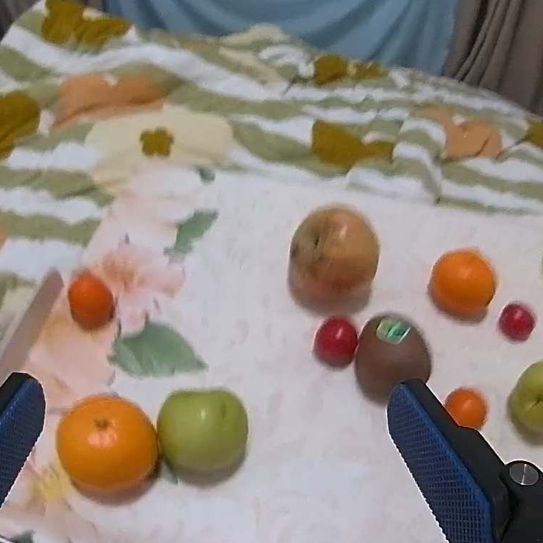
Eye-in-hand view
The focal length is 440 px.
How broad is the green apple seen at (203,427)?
0.050 metres
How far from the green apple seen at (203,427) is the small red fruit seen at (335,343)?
That's roughly 0.116 metres.
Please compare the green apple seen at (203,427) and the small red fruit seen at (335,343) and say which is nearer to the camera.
That would be the green apple.
